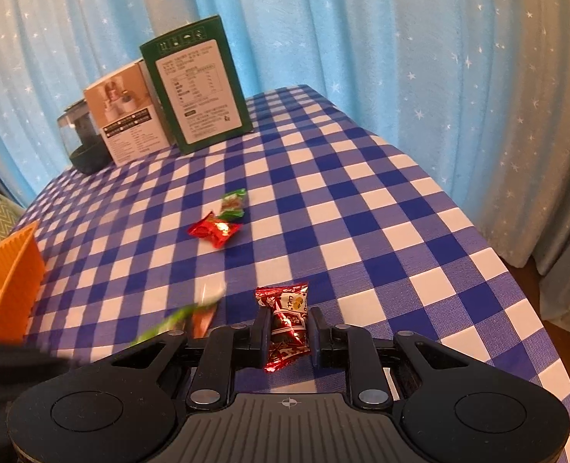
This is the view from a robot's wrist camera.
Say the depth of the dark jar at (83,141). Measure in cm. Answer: 50.9 centimetres
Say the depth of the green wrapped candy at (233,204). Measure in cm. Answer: 29.0 centimetres
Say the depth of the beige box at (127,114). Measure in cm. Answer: 45.1 centimetres
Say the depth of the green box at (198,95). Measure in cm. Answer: 39.0 centimetres
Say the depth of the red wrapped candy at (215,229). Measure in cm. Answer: 26.2 centimetres
